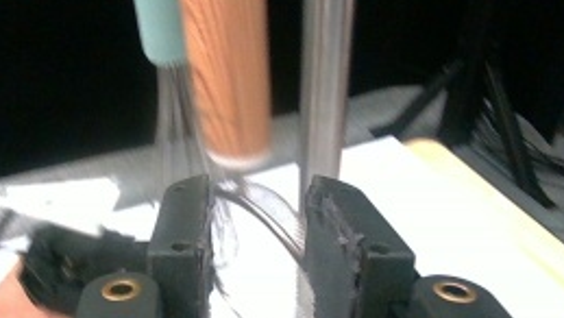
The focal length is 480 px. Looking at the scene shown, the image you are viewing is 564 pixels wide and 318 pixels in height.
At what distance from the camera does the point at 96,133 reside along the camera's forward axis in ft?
4.17

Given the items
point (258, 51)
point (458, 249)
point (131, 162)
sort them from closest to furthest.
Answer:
1. point (258, 51)
2. point (458, 249)
3. point (131, 162)

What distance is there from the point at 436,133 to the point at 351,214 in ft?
5.21

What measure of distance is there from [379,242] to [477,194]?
20.25 inches

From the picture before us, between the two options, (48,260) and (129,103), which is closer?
(48,260)

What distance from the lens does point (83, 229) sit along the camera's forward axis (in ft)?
1.01

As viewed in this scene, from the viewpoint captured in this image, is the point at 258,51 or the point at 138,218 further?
the point at 138,218

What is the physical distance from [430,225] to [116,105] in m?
0.98

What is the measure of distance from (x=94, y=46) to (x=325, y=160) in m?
1.08

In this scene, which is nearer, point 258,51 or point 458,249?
point 258,51

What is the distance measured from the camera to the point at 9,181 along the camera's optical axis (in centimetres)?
126.0

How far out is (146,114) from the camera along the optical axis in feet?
4.28

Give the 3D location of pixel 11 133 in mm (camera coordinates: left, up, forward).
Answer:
(707, 69, 1160)

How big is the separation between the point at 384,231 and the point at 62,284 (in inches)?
11.53

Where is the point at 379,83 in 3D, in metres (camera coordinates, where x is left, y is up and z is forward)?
(-0.297, 0.232, 1.561)

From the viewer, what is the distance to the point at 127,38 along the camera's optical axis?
1149 mm

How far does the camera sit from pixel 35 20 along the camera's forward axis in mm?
1028

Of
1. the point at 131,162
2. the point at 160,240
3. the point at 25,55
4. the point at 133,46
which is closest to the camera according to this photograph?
the point at 160,240

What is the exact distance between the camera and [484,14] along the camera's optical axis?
1.34 m

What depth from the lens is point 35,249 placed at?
0.30 m

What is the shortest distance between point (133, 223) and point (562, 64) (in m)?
1.23

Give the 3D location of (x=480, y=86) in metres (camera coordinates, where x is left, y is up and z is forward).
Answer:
(-0.561, 0.206, 1.477)

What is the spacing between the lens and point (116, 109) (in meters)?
1.25
